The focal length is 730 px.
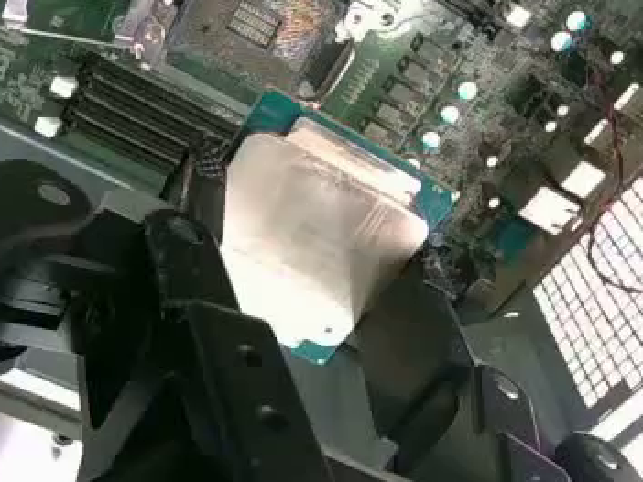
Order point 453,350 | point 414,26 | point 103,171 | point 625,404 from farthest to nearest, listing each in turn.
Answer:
1. point 103,171
2. point 414,26
3. point 625,404
4. point 453,350

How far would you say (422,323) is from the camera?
13.8 cm

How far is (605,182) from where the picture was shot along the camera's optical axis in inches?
12.66

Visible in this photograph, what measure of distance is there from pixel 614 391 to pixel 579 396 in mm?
17

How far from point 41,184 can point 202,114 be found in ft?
0.752

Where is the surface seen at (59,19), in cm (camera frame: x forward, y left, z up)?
(29.7, 10.9, 9.2)

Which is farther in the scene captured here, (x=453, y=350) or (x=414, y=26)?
(x=414, y=26)

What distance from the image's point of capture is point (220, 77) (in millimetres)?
313

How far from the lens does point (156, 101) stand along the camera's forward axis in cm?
31.8

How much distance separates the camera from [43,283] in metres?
0.097

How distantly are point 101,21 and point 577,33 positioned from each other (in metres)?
0.197

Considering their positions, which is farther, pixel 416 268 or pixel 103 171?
pixel 103 171

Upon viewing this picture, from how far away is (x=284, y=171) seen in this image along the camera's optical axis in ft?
0.465

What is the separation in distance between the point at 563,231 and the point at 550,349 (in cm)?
5.7

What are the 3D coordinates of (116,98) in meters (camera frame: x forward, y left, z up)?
(0.315, 0.090, 0.063)

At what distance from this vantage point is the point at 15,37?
0.300m

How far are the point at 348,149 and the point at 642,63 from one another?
0.727 ft

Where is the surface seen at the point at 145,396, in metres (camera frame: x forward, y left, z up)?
(0.090, 0.022, -0.020)

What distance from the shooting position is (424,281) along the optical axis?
14.5 cm

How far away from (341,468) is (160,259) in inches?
1.50

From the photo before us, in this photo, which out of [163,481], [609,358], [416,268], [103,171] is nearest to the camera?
[163,481]

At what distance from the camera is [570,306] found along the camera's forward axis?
1.025ft

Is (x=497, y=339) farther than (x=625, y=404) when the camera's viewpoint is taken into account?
Yes
